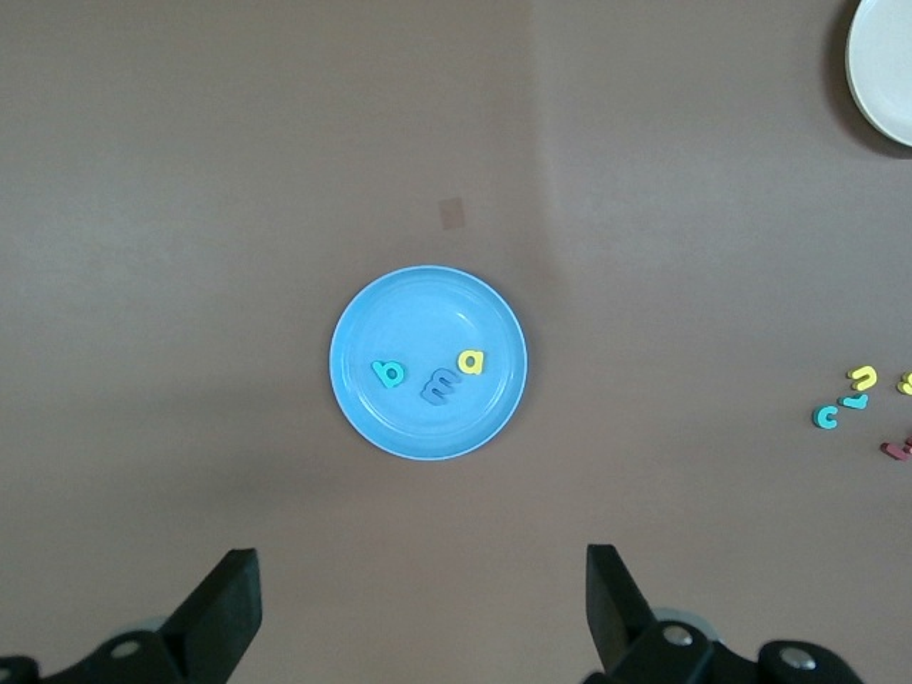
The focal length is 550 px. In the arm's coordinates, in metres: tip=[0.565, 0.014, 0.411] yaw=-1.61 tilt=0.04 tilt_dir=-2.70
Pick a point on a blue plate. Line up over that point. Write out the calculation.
Blue plate: pixel (429, 345)
Where the gripper would land: (444, 360)
Error right in the picture: about -0.015 m
Error up in the picture: about 0.016 m
Picture right, in the arm's axes = (cos(yaw), sin(yaw)) = (cos(-1.61), sin(-1.61)) = (-0.039, -0.999)
Picture up, in the arm's axes = (-sin(yaw), cos(yaw)) = (0.999, -0.039)
Move = error right * picture right + error up * picture up = -0.015 * (-0.039, -0.999) + 0.016 * (0.999, -0.039) = (0.017, 0.014) m
Target = tip + move = (0.565, 0.014) + (0.017, 0.014) = (0.582, 0.028) m
Distance to move = sqrt(0.017^2 + 0.014^2) = 0.022 m
Lined up before moving (within 0.02 m)? 0.022 >= 0.02, so no
